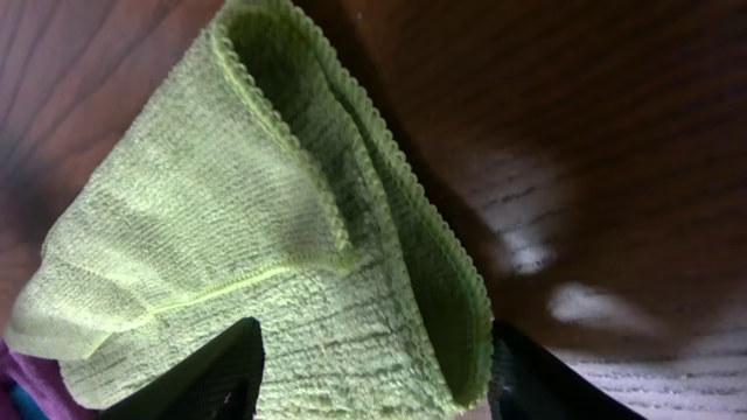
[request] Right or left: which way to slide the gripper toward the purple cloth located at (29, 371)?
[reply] Left.
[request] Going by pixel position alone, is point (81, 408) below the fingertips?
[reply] Yes.
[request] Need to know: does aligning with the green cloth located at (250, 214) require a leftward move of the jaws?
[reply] Yes.
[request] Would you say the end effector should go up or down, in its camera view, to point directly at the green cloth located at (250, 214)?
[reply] Up.
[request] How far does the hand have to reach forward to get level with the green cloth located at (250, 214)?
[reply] 2.6 cm.
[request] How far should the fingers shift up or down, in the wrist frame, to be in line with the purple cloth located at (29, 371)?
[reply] 22.7 cm down.
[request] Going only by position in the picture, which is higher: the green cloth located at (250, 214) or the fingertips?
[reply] The green cloth located at (250, 214).
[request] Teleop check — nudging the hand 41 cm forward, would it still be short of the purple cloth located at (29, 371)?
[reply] No.
